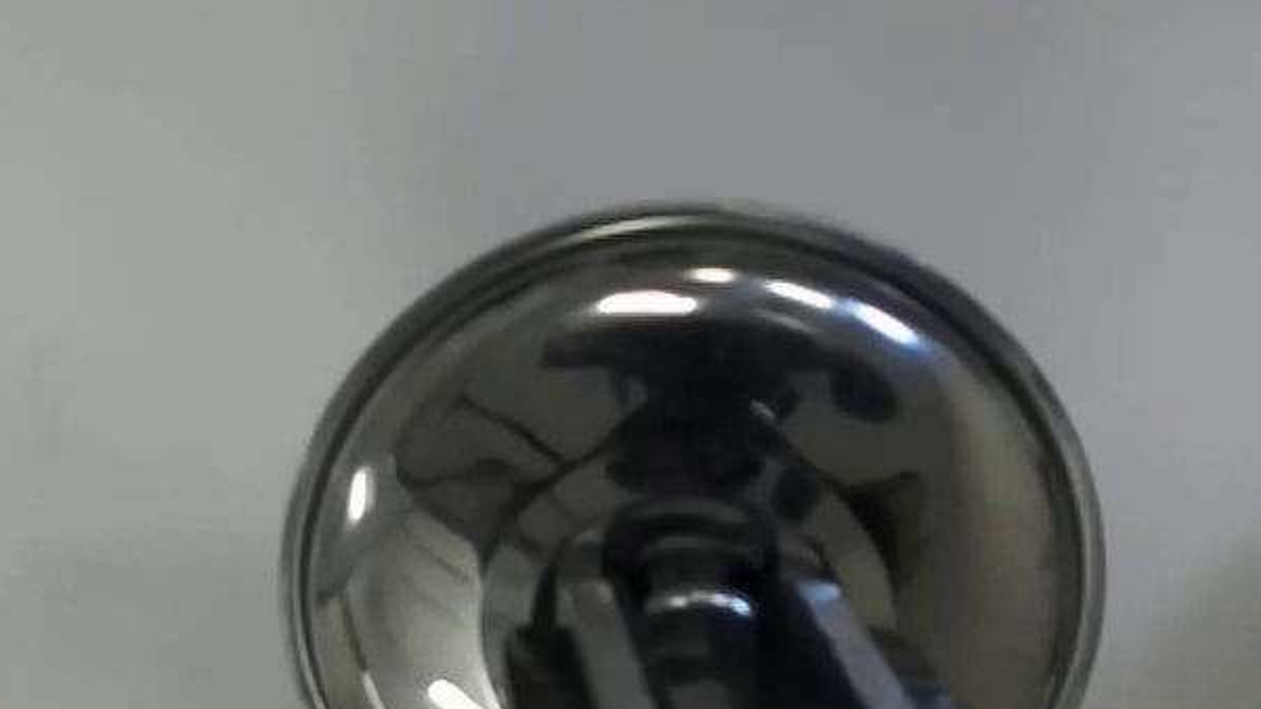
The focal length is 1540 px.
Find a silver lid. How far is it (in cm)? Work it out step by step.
Pixel: (651, 319)
Opposite edges: (287, 525), (1084, 460)
Apparent size = sqrt((1084 - 287)^2 + (525 - 460)^2) = 800 px
Physical size: about 9.8 cm
Distance = focal length * physical size / apparent size = 1540 * 9.8 / 800 = 18.9 cm
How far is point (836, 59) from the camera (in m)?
0.218
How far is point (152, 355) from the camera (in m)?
0.242
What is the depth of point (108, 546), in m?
0.254
